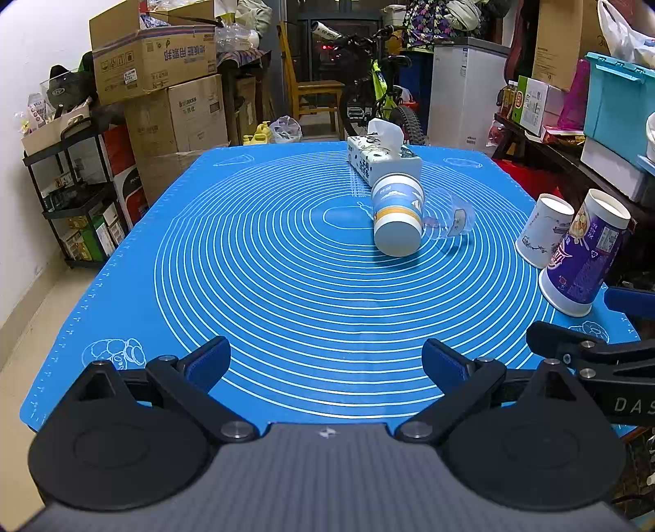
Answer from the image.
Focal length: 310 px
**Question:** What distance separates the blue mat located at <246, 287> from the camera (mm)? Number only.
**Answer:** 293

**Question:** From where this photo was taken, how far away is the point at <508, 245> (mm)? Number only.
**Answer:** 344

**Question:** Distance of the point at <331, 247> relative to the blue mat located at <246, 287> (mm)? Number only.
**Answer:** 106

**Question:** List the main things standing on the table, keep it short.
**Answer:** paper cups, clear plastic cup, tissue box

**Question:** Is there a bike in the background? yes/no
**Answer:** yes, there is

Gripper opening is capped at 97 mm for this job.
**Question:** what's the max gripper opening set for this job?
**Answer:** The gripper opening is capped at 97 mm.

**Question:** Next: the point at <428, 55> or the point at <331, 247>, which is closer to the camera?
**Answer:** point at <331, 247>

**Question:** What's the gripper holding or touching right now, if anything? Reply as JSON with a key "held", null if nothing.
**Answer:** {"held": null}

